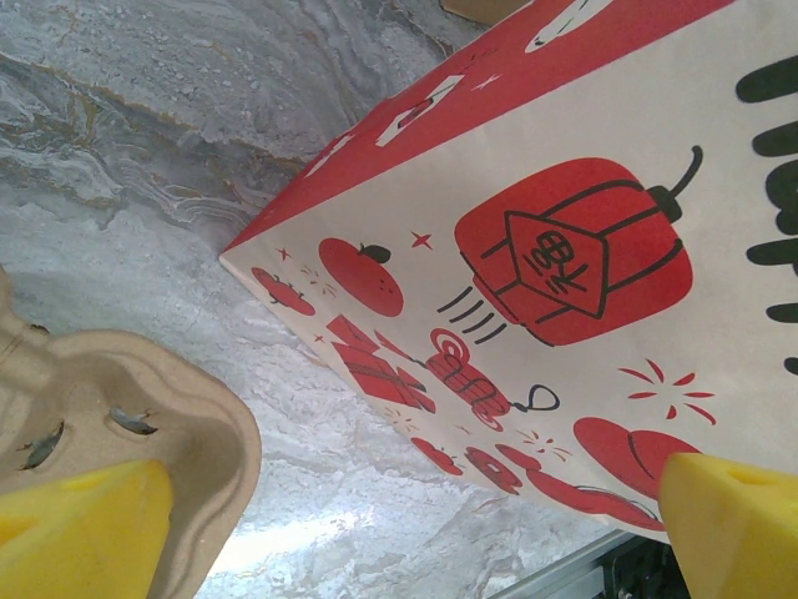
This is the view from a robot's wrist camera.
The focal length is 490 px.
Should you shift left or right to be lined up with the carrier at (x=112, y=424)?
For the carrier at (x=112, y=424), it's left.
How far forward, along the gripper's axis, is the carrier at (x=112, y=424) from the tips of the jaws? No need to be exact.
Estimated 10cm.
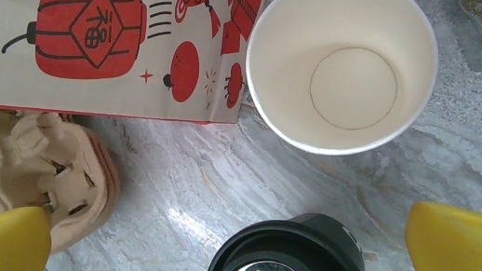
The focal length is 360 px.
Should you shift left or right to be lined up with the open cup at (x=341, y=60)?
For the open cup at (x=341, y=60), it's right.
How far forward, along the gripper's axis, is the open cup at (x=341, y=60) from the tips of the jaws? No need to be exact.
Estimated 18cm.
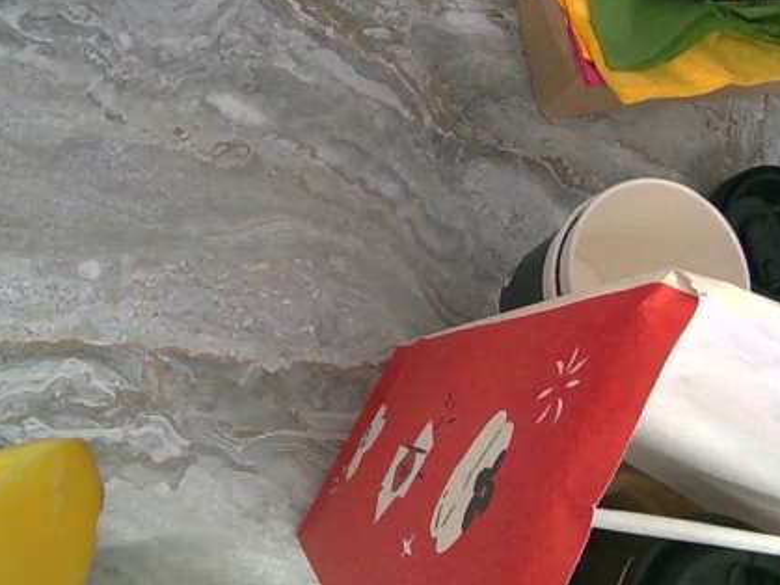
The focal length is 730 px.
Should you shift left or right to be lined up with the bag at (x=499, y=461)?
For the bag at (x=499, y=461), it's right.
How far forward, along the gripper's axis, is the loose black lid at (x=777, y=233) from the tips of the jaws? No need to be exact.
Estimated 35cm.
